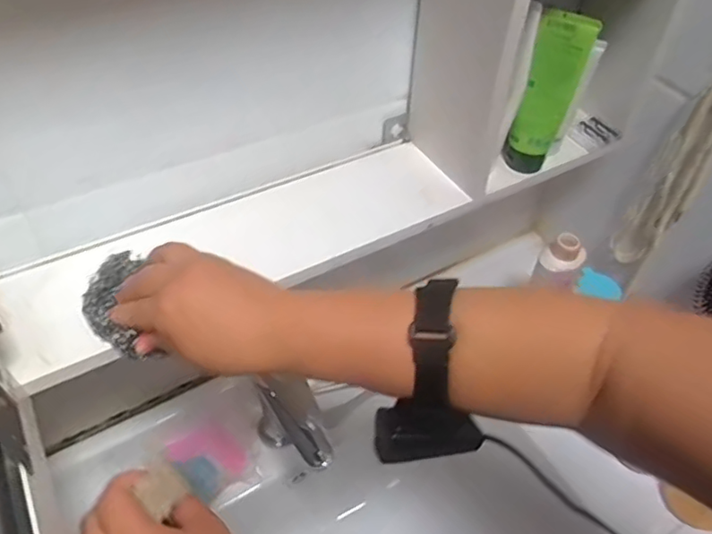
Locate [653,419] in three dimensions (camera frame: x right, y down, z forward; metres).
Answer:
(0.157, 0.081, 0.307)

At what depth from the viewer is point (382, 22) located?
530 millimetres

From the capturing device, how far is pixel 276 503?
726 millimetres

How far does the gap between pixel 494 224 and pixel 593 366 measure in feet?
1.636

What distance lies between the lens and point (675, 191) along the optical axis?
0.644m

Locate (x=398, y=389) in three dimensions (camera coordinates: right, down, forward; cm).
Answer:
(2.6, 7.6, 37.1)

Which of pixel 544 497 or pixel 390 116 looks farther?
pixel 544 497

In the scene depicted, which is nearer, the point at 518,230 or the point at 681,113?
the point at 681,113

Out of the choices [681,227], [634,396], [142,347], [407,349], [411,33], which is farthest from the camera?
[681,227]

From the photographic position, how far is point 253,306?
377mm

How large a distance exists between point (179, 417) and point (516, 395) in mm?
453

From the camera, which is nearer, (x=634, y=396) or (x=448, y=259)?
(x=634, y=396)

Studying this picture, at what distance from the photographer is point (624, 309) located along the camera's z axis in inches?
13.68

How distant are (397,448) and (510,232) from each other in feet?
1.594

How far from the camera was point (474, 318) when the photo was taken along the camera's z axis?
363 mm

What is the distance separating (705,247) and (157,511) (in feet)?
2.024

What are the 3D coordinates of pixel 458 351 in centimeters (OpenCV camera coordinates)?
(6.2, 5.1, 35.8)

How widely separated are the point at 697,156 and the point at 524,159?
200mm

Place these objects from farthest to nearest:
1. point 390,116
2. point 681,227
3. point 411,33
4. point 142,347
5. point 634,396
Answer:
1. point 681,227
2. point 390,116
3. point 411,33
4. point 142,347
5. point 634,396

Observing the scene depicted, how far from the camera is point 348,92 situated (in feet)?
1.927

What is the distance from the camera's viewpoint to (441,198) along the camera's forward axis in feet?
1.779

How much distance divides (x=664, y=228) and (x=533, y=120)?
0.819 ft

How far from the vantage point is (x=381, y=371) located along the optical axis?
368 mm
